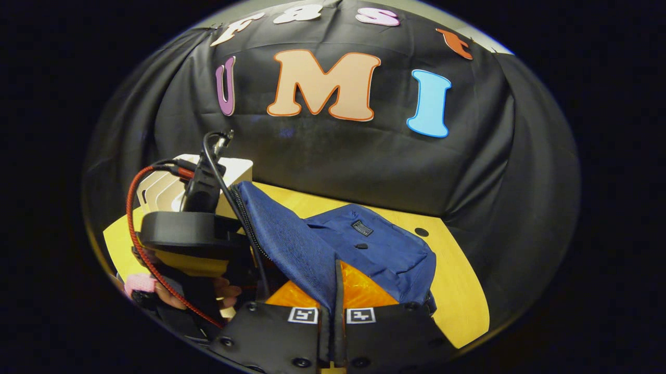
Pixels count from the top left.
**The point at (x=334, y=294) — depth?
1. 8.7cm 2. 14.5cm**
1.

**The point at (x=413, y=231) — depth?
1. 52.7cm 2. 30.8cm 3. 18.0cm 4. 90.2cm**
1.

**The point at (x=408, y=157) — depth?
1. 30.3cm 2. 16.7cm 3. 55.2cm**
3.

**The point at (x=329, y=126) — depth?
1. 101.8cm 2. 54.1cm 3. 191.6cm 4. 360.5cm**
2.

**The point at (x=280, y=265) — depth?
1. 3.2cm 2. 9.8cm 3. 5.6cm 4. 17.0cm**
2.

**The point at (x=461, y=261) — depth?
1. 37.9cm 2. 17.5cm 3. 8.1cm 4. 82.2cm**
1.

